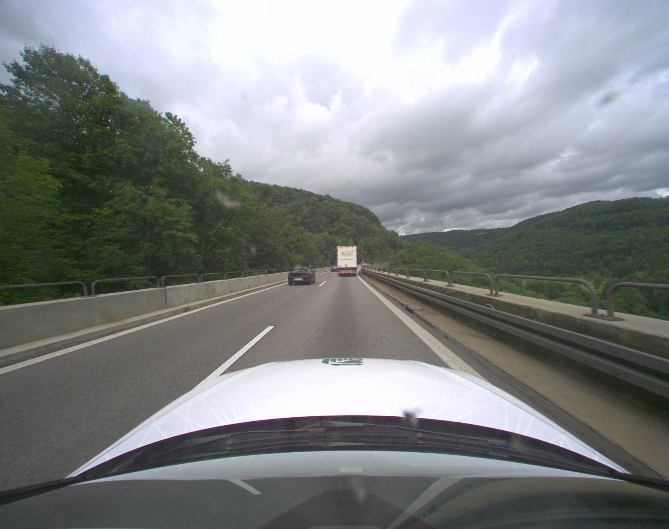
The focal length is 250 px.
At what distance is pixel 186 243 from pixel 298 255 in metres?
32.9

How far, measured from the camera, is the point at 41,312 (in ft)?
16.8

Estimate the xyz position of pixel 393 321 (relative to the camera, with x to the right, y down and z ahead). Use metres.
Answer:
(1.40, 1.49, 6.46)

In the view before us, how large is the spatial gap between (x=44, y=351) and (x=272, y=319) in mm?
4275

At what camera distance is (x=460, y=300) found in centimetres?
533

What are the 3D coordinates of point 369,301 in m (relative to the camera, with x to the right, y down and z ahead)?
(1.19, 1.52, 10.00)

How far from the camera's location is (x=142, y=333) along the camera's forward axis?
5995 millimetres

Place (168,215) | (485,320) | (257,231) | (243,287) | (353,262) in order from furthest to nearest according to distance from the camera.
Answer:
(257,231), (353,262), (168,215), (243,287), (485,320)

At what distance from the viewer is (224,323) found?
21.9ft

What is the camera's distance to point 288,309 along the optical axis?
28.4 feet

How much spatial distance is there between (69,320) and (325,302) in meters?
7.08

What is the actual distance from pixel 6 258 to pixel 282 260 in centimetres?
3188

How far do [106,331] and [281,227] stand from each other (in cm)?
4713

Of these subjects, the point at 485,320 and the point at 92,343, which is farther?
the point at 92,343

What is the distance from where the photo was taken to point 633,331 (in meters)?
2.30

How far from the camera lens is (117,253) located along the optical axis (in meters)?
17.1

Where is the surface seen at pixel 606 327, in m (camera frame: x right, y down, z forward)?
(2.70, 0.64, 2.52)

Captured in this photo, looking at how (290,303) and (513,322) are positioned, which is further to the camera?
(290,303)

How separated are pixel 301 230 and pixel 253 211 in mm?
36841

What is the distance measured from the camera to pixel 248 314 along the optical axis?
773 centimetres

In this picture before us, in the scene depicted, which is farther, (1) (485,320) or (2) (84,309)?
(2) (84,309)

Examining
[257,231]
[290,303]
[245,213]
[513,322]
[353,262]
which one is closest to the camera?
[513,322]

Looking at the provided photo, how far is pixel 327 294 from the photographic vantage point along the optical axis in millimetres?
12731
